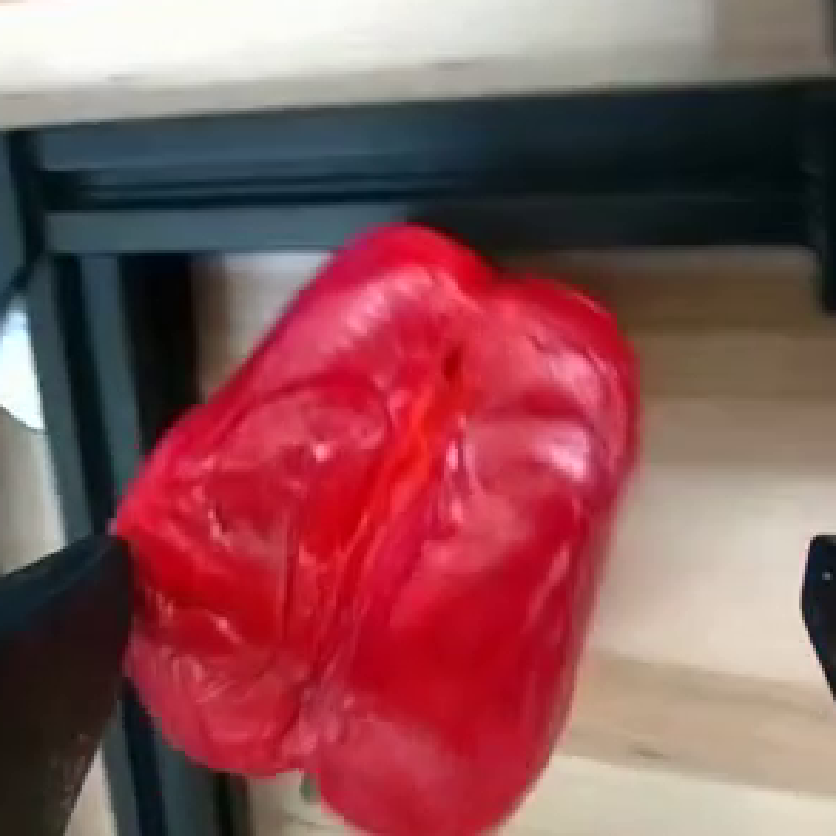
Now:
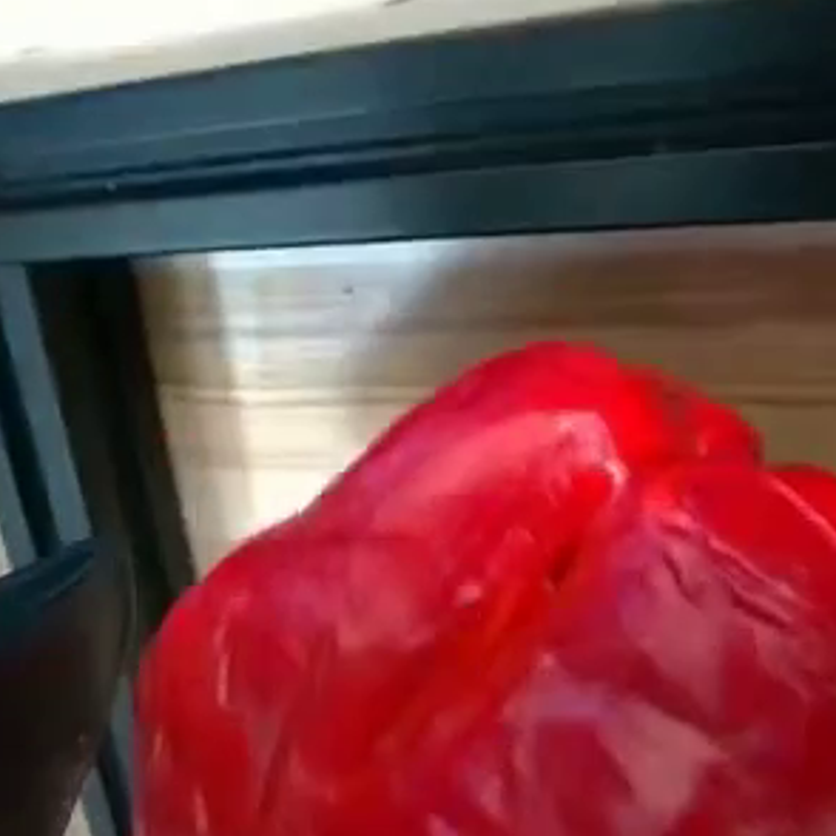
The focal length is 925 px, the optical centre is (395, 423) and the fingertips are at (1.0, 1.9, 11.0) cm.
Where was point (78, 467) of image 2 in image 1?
[142, 442]
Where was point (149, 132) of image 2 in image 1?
[231, 153]
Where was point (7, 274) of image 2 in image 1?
[97, 263]
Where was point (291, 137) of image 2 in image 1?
[349, 166]
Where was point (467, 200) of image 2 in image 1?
[491, 220]
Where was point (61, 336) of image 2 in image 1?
[138, 322]
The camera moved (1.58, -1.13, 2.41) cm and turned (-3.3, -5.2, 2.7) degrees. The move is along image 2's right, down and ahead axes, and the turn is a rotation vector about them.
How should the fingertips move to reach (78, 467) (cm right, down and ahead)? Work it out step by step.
Same point in image 1: (142, 442)
Lens distortion: small
Corrected for the turn = (142, 442) rotated by (3.3, 5.2, -2.7) degrees = (230, 399)
Disparity in x = 230 - 78 = 152 px
Pixels from centre = 230 - 395 = -165 px
Depth = (focal length * move right - pixels from centre * move ahead) / disparity = (925 * 1.58 - (-165) * 2.41) / 152 = (1461.5 - (-397.65)) / 152 = 1859.15 / 152 = 12.2 cm
Right of the camera = (x - centre x) * depth / focal length = (78 - 395) * 12.2 / 925 = -4.2 cm
Down from the camera = (y - centre y) * depth / focal length = (467 - 423) * 12.2 / 925 = 0.6 cm
From the fingertips = (right, down, depth) - fingertips = (-4.2, 0.6, 12.2) - (1.0, 1.9, 11.0) = (-5.2, -1.3, 1.2) cm
Would the fingertips close on that exact spot? no
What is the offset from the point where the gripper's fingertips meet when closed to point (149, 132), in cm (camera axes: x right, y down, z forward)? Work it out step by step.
Same point in image 1: (231, 153)
Lens distortion: small
Corrected for the turn = (231, 153) rotated by (3.3, 5.2, -2.7) degrees = (300, 104)
Disparity in x = 300 - 149 = 151 px
Pixels from centre = 300 - 395 = -95 px
Depth = (focal length * move right - pixels from centre * move ahead) / disparity = (925 * 1.58 - (-95) * 2.41) / 151 = (1461.5 - (-228.95)) / 151 = 1690.45 / 151 = 11.2 cm
Right of the camera = (x - centre x) * depth / focal length = (149 - 395) * 11.2 / 925 = -3.0 cm
Down from the camera = (y - centre y) * depth / focal length = (132 - 423) * 11.2 / 925 = -3.5 cm
From the fingertips = (right, down, depth) - fingertips = (-3.0, -3.5, 11.2) - (1.0, 1.9, 11.0) = (-4.0, -5.4, 0.2) cm
Would the fingertips close on that exact spot? no
